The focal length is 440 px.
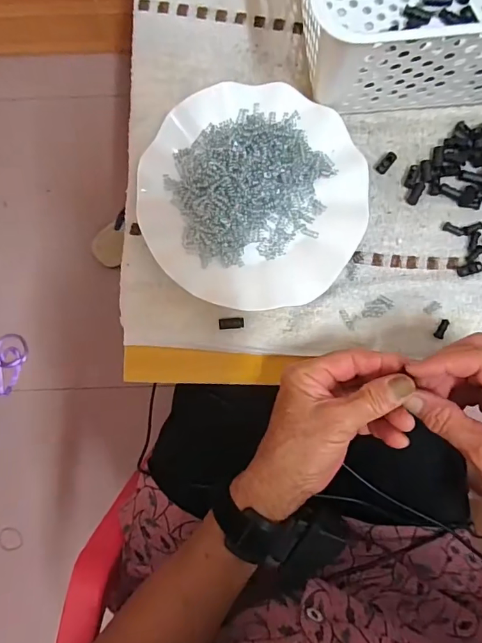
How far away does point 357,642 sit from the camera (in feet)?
0.960

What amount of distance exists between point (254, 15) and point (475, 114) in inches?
8.30

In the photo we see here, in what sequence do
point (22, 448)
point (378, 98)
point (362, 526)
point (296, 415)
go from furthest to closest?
point (22, 448)
point (362, 526)
point (378, 98)
point (296, 415)

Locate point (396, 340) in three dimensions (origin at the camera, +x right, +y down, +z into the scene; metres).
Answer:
(0.130, 0.016, 0.370)

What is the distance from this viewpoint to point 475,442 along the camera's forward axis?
27.6 centimetres

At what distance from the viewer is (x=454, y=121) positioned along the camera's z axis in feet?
1.241

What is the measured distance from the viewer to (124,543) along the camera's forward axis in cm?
42.5

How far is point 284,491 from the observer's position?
30.1cm

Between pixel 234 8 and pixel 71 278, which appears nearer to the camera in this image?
pixel 234 8

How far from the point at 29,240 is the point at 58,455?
16.65 inches

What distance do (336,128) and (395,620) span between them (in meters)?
0.394

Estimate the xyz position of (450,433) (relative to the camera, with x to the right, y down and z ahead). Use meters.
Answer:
(0.137, 0.073, 0.290)

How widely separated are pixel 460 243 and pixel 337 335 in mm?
133

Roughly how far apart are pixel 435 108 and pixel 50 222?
725 millimetres

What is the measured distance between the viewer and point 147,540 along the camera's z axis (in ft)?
1.342

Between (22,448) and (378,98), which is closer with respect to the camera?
(378,98)

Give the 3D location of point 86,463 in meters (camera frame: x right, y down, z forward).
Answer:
(-0.303, 0.279, 0.854)

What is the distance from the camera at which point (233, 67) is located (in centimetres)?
38.6

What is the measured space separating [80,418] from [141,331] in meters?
0.561

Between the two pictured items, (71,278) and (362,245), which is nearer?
(362,245)

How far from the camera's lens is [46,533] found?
83.4cm

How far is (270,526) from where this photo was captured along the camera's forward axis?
31.4cm

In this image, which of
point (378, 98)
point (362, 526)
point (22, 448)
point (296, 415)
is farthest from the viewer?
point (22, 448)
